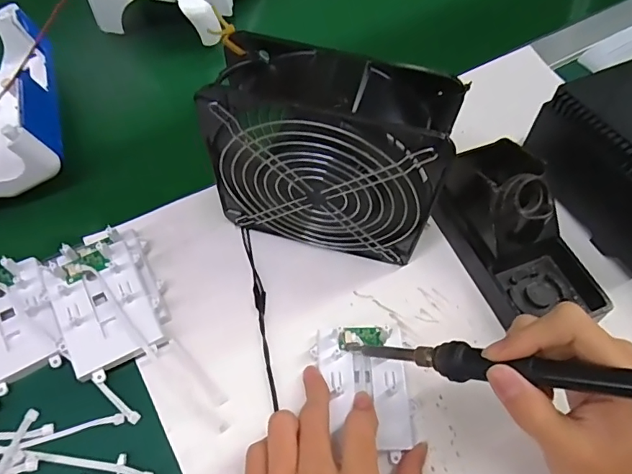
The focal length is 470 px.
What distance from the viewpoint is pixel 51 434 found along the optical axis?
30.6cm

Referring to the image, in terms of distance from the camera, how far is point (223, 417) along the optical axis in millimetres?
315

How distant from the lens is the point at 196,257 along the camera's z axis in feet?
1.240

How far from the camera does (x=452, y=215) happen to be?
0.378 metres

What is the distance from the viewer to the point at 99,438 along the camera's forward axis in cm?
30.3

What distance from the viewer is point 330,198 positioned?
0.315 m

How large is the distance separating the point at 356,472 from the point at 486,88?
17.28 inches

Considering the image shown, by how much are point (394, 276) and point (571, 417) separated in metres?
0.160

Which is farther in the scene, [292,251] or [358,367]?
[292,251]

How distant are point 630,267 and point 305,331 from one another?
25.0 cm

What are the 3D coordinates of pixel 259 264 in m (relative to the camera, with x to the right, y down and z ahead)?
(-0.044, 0.022, 0.373)

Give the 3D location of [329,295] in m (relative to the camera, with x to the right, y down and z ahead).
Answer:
(0.010, 0.045, 0.364)

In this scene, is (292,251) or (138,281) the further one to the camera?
(292,251)

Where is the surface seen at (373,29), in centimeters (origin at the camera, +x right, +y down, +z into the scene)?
(12.7, -46.2, 105.7)

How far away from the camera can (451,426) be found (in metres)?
0.316

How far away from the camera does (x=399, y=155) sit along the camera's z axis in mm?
267

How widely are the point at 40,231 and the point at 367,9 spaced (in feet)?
2.794

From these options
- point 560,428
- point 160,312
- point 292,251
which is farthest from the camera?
point 292,251

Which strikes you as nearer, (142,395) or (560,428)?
(560,428)

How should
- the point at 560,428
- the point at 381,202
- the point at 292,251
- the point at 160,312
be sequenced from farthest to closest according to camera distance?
the point at 292,251 > the point at 160,312 > the point at 381,202 > the point at 560,428

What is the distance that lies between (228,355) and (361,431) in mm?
116

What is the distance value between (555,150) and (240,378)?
30.7 centimetres

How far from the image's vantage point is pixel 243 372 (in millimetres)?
329
